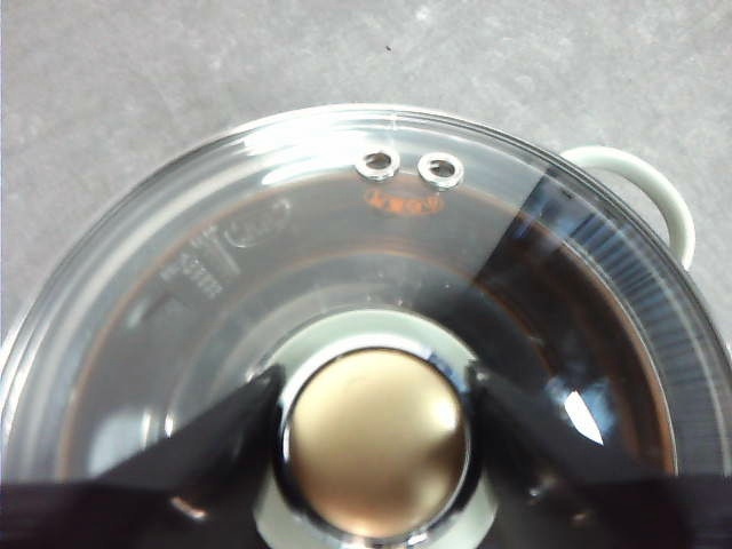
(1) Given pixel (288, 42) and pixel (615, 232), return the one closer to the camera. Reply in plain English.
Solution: Pixel (615, 232), it seems.
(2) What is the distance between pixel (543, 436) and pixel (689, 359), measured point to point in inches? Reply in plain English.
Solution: ~4 inches
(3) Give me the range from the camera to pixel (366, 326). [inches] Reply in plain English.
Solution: The camera is 5 inches from pixel (366, 326).
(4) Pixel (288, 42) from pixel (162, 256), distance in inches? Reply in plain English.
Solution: About 11 inches apart.
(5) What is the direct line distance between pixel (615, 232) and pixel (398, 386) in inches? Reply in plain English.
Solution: Roughly 4 inches in a straight line.
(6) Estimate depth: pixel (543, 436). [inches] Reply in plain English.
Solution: It's 4 inches away.
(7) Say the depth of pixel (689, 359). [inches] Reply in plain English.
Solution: I'd say 6 inches.
